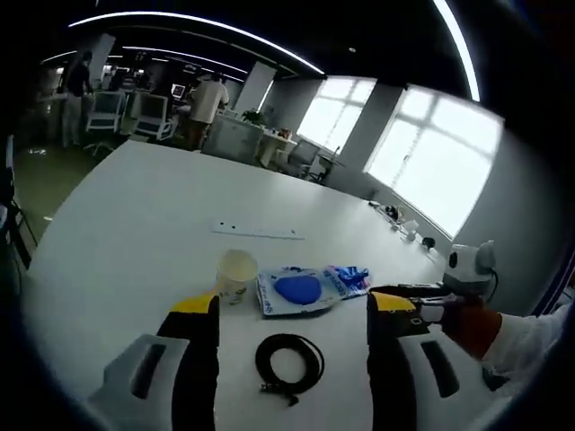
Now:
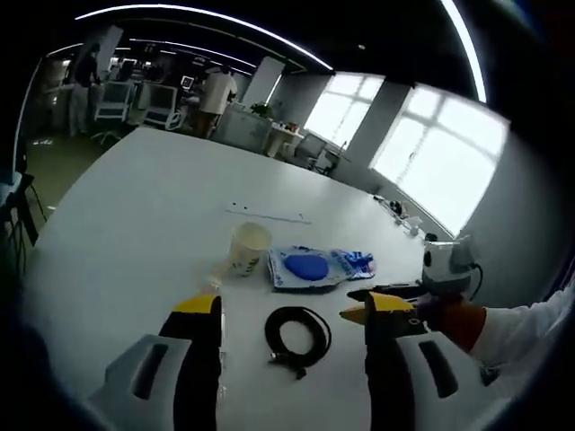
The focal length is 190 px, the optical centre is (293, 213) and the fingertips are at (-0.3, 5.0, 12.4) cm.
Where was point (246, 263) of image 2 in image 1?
[233, 293]
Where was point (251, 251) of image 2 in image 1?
[236, 283]
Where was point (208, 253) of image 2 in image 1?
[195, 281]
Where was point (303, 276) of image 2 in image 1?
[294, 300]
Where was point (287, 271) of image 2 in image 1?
[277, 296]
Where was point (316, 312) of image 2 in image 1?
[308, 339]
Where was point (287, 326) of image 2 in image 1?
[277, 354]
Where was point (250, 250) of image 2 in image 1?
[235, 282]
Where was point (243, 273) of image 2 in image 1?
[231, 301]
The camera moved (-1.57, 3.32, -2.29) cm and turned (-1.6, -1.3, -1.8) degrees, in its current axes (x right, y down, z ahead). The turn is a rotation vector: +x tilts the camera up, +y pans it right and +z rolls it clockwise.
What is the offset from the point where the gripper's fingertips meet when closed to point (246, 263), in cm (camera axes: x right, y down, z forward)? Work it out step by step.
In image 1: (233, 293)
Lens distortion: too large to triangulate
Estimated depth ≈ 29.9 cm
Right of the camera ≈ -7.7 cm
Down from the camera ≈ 8.3 cm
Offset = (right, down, depth) - fingertips = (-7.7, 8.3, 29.9) - (-0.3, 5.0, 12.4) = (-7.4, 3.3, 17.5) cm
Is that point where the fingertips would close? no
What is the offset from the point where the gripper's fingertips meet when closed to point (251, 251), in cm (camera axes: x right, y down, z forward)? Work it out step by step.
In image 1: (236, 283)
Lens distortion: too large to triangulate
Estimated depth ≈ 28.2 cm
Right of the camera ≈ -6.5 cm
Down from the camera ≈ 5.9 cm
Offset = (right, down, depth) - fingertips = (-6.5, 5.9, 28.2) - (-0.3, 5.0, 12.4) = (-6.2, 0.9, 15.8) cm
Is that point where the fingertips would close? no
